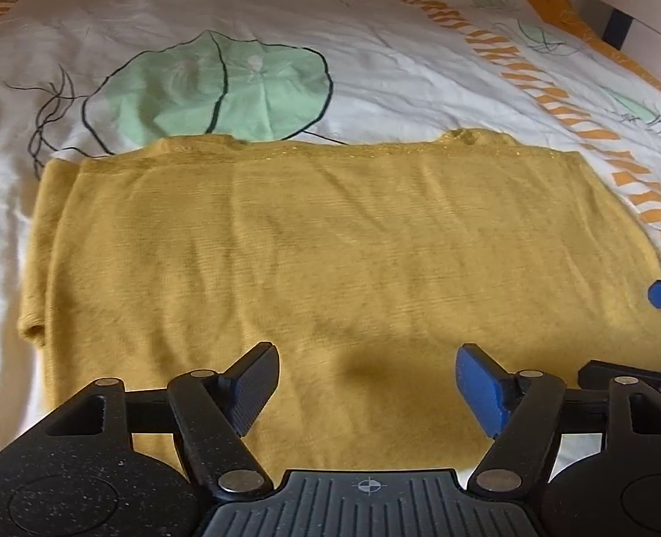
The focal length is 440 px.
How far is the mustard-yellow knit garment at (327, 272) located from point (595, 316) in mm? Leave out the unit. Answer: 159
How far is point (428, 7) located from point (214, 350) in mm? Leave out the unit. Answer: 799
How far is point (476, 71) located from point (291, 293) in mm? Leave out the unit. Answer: 438
